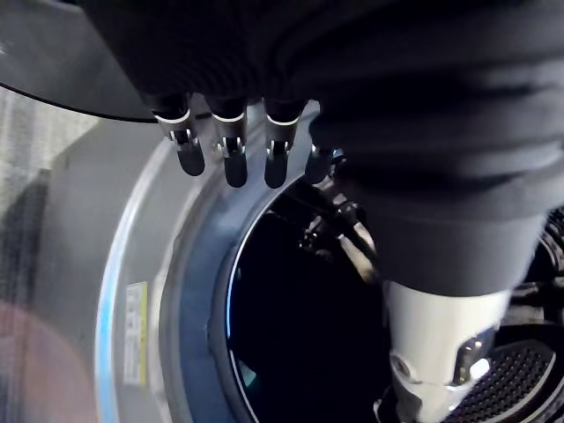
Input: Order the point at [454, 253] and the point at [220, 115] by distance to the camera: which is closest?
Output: point at [454, 253]
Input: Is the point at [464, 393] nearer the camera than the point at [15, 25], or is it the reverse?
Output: point at [464, 393]
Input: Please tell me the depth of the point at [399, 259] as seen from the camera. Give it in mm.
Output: 70
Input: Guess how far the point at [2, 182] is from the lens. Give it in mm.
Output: 363
